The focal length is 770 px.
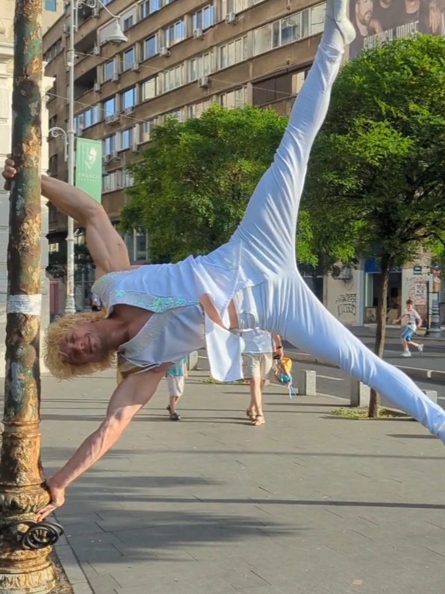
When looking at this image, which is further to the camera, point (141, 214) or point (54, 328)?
point (141, 214)

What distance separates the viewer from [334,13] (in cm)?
389

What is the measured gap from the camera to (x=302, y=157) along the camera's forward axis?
3916 millimetres

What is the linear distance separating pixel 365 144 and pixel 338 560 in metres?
5.94

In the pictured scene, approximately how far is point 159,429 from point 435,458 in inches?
146

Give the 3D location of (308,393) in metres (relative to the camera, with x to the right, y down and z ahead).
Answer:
(1.55, 1.74, 13.93)

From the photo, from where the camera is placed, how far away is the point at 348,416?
446 inches

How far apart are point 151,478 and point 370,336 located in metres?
27.4

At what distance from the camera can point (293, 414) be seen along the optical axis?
11.7 m

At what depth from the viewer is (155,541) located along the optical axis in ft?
18.3

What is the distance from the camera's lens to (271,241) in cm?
386

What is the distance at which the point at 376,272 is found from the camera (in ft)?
143

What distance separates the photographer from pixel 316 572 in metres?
4.97

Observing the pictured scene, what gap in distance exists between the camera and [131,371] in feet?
12.5

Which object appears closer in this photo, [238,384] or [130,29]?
[238,384]

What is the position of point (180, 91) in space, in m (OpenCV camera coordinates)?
(-2.58, -12.69, 47.53)

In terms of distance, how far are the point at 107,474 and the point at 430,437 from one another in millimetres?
4258

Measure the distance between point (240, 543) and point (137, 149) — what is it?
47.4 meters

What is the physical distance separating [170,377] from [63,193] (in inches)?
278

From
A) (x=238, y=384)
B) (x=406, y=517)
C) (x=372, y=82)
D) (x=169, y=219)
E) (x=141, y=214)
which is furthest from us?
(x=141, y=214)

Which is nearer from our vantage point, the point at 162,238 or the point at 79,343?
the point at 79,343

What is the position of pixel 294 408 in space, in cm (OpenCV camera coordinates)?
(115, 178, 1227)

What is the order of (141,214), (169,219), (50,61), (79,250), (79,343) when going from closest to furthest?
(79,343)
(169,219)
(141,214)
(79,250)
(50,61)
